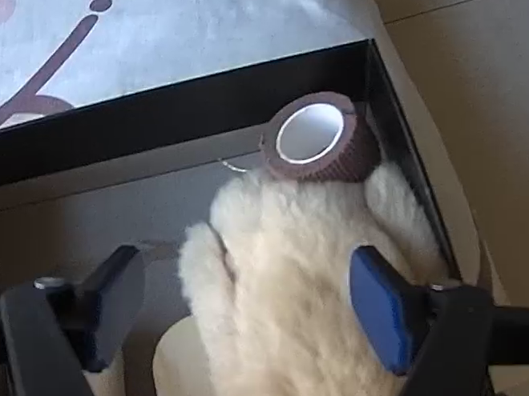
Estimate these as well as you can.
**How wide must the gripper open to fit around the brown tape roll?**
Around 4.7 cm.

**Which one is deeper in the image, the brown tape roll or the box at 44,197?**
The box.

